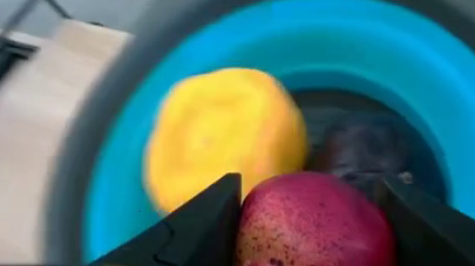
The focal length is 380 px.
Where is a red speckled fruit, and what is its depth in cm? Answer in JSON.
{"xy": [313, 253], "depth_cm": 7.8}
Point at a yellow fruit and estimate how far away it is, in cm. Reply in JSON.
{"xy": [226, 141], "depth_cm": 15.7}
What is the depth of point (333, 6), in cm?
18.3
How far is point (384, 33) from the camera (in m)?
0.176
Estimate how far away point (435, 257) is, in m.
0.073
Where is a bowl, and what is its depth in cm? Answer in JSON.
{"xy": [460, 111], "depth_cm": 15.7}
